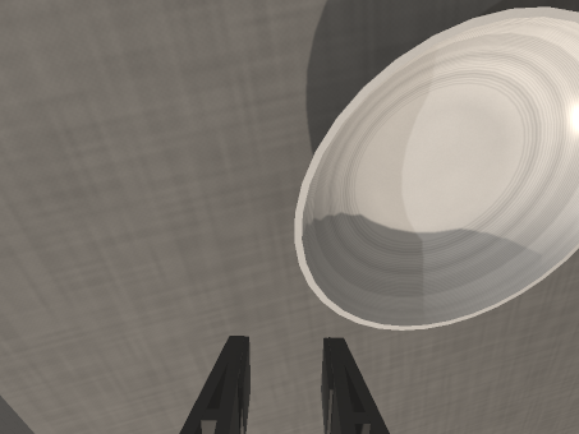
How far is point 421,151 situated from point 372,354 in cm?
14.3

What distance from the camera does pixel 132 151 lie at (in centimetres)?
17.5

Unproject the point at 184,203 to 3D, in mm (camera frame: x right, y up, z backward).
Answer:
(-45, 6, -194)

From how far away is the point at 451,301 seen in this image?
23.8cm

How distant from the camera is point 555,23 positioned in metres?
0.16

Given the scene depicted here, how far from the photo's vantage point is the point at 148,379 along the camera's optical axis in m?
0.25

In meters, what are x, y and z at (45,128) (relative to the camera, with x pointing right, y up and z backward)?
(-0.087, 0.032, -0.162)

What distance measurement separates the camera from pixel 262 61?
16.7 cm

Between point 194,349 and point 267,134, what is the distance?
0.13 m

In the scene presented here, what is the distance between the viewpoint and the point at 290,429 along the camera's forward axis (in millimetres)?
318

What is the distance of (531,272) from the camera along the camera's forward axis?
9.19 inches

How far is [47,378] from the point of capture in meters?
0.23

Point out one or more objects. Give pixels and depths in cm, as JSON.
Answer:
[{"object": "bowl", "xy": [470, 169], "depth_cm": 21.6}]
